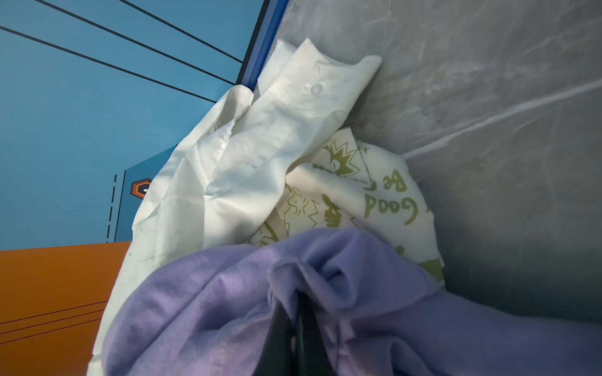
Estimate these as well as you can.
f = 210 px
Measured from the camera, point column 465, row 67 is 13.6 centimetres away.
As far as I can tell, point column 462, row 16 is 13.9 centimetres from the camera.
Checking point column 89, row 26 against point column 487, row 155, the farther from the camera turns out to be point column 89, row 26.
The distance separating point column 462, row 16 and point column 465, row 67 is roughly 3.4 centimetres.
Point column 537, row 14 has a depth from the camera of 11.4 centimetres.
